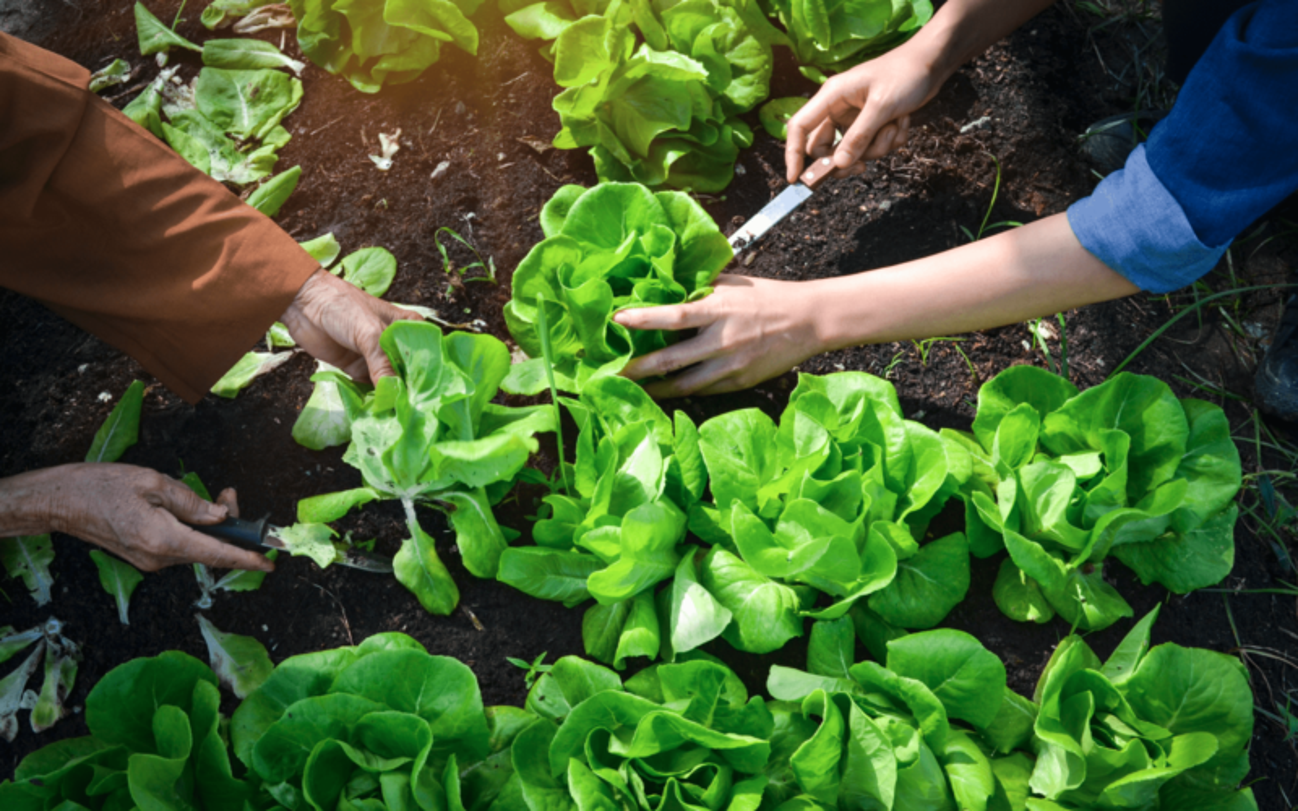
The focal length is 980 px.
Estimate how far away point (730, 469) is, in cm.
64.6
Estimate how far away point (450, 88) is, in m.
0.898
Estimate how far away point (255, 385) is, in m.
0.792
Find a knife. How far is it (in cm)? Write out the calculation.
Pixel: (273, 540)
Edge pixels: (187, 524), (391, 565)
Size in pixels = √((391 − 187)² + (565 − 524)²) = 208 px
True size ≈ 15.0 cm
Depth = focal length × true size ÷ size in pixels = 980 × 15.0 ÷ 208 = 70.7 cm
